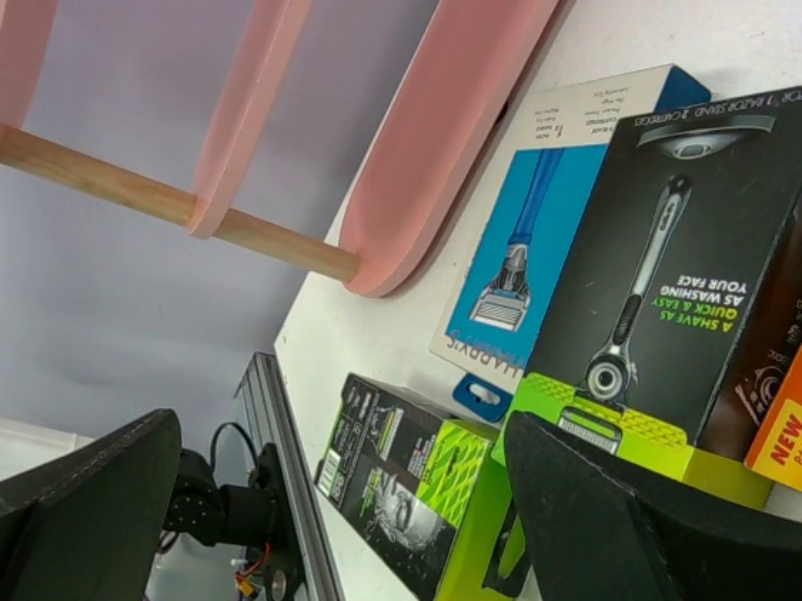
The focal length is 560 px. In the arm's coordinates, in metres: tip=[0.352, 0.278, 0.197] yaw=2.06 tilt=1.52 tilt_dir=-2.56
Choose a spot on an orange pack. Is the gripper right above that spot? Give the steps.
Orange pack: at (775, 456)
Where the gripper would land: (655, 497)
Gap right in the picture ≈ 0.032 m
Gap up in the picture ≈ 0.011 m
Picture right, in the arm's axes = (cos(yaw), sin(yaw)) = (cos(2.06), sin(2.06)) = (-0.470, 0.883)
Picture up, in the arm's axes = (-sin(yaw), cos(yaw)) = (-0.883, -0.470)
Move = gap right * picture right + gap up * picture up = 0.032 * (-0.470, 0.883) + 0.011 * (-0.883, -0.470) = (-0.025, 0.023) m
Target = tip + move = (0.352, 0.278) + (-0.025, 0.023) = (0.327, 0.301) m
Length of the move = sqrt((-0.025)^2 + 0.023^2) = 0.034 m
Lined up (within 0.02 m)? 0.034 >= 0.02, so no
